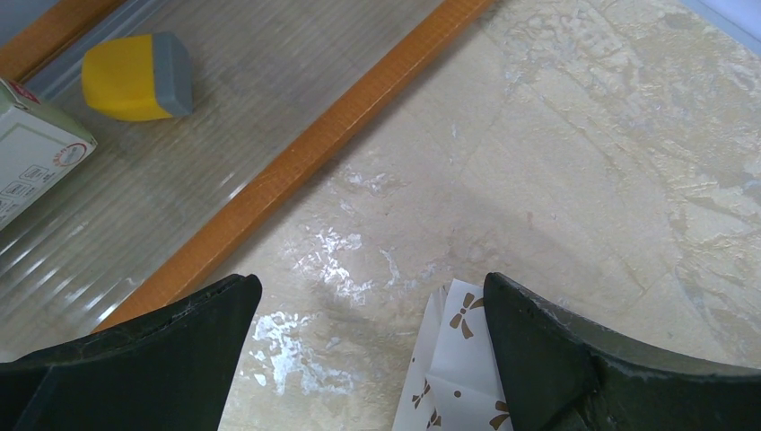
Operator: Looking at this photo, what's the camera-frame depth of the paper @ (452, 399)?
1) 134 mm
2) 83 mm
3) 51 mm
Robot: 1) 134 mm
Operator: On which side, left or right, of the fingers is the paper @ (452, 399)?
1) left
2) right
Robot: 2) right
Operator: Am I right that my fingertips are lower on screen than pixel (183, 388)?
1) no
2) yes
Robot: 1) no
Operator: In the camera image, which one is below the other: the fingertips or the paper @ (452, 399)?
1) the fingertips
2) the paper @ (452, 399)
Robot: 2) the paper @ (452, 399)
